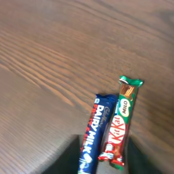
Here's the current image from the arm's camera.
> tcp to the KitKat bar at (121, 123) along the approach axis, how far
Approximately 11.9 cm.
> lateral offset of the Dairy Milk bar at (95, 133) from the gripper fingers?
It comes to 1.0 cm left.
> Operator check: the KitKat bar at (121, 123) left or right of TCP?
Looks like right.
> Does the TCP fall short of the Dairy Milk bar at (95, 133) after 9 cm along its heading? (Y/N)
Y
